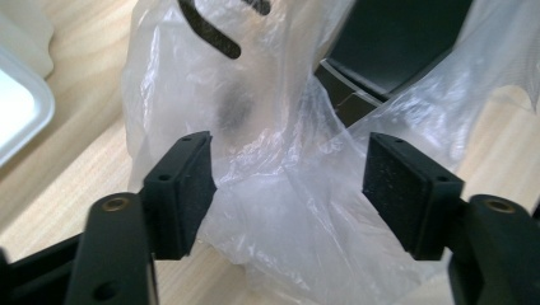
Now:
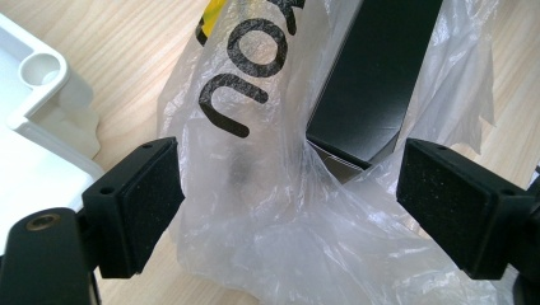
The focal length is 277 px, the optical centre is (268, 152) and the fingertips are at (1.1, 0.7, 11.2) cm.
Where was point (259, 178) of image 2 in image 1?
[246, 115]
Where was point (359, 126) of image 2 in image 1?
[390, 54]
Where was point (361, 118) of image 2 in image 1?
[392, 45]
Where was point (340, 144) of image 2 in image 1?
[365, 74]
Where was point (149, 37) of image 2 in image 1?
out of view
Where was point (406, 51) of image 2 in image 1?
out of view
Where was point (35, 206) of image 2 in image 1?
out of view
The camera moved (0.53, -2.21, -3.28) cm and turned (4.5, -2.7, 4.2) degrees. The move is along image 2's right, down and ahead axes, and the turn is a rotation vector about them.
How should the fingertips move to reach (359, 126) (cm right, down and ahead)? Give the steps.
Match in image 1: (390, 54)
Lens distortion: small
Corrected for the turn = (390, 54) rotated by (-4.5, 2.7, -4.2) degrees = (396, 67)
Disparity in y = 67 - 126 = -59 px
Pixels from centre = 67 - 152 = -85 px
Depth = (focal length * move down - pixels from centre * move ahead) / disparity = (277 * (-2.21) - (-85) * (-3.28)) / (-59) = (-612.17 - 278.8) / (-59) = -890.97 / (-59) = 15.1 cm
Right of the camera = (x - centre x) * depth / focal length = (359 - 268) * 15.1 / 277 = 5.0 cm
Down from the camera = (y - centre y) * depth / focal length = (126 - 152) * 15.1 / 277 = -1.4 cm
Offset = (right, down, depth) - fingertips = (5.0, -1.4, 15.1) - (1.1, 0.7, 11.2) = (3.9, -2.1, 3.9) cm
Between the fingers? no
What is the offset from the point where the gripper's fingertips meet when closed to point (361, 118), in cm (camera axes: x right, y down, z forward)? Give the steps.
Match in image 1: (392, 45)
Lens distortion: small
Corrected for the turn = (392, 45) rotated by (-4.5, 2.7, -4.2) degrees = (397, 58)
Disparity in y = 58 - 118 = -60 px
Pixels from centre = 58 - 152 = -94 px
Depth = (focal length * move down - pixels from centre * move ahead) / disparity = (277 * (-2.21) - (-94) * (-3.28)) / (-60) = (-612.17 - 308.32) / (-60) = -920.49 / (-60) = 15.3 cm
Right of the camera = (x - centre x) * depth / focal length = (361 - 268) * 15.3 / 277 = 5.1 cm
Down from the camera = (y - centre y) * depth / focal length = (118 - 152) * 15.3 / 277 = -1.9 cm
Offset = (right, down, depth) - fingertips = (5.1, -1.9, 15.3) - (1.1, 0.7, 11.2) = (4.0, -2.6, 4.1) cm
Between the fingers? no
